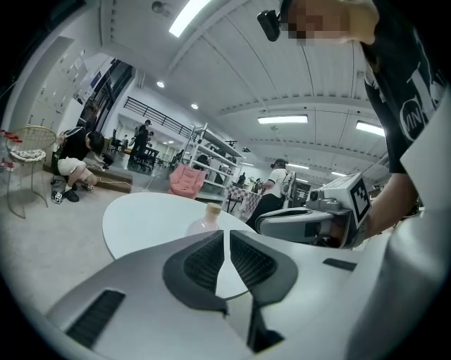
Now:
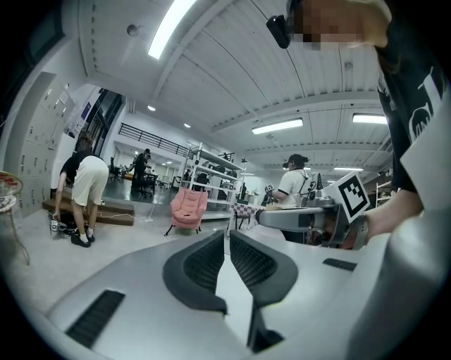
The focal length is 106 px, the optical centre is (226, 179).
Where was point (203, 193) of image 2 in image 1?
[201, 172]
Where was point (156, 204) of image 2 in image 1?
[154, 177]
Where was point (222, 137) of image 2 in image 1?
[227, 122]
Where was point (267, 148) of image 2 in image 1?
[270, 140]
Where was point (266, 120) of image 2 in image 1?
[272, 111]
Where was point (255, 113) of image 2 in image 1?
[263, 103]
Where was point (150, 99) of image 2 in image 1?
[162, 75]
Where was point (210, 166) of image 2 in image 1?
[212, 148]
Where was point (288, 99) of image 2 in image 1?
[297, 95]
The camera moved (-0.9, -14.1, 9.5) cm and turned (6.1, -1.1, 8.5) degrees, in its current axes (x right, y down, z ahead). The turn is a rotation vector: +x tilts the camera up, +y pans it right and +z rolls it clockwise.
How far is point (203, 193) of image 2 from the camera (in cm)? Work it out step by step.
Match in image 1: (201, 172)
Lens distortion: small
With the camera's turn undone = (201, 172) rotated by (-6.1, 1.1, -8.5) degrees = (203, 187)
Shift in y = 187 − 193 = -6 px, too small to triangulate
Estimated depth ≈ 225.4 cm
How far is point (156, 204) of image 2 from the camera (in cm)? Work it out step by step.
Match in image 1: (154, 177)
Lens distortion: too large to triangulate
Estimated depth ≈ 228.4 cm
